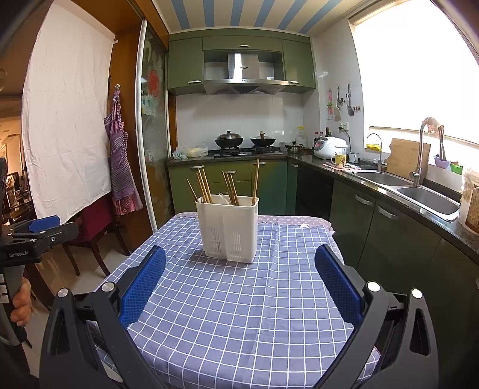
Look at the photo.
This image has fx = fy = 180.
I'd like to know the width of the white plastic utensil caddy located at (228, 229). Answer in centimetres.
13.9
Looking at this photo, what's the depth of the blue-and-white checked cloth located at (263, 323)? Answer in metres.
0.271
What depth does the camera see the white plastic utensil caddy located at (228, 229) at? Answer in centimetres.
41.9
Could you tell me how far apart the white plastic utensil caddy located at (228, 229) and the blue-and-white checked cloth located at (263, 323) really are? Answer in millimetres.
223
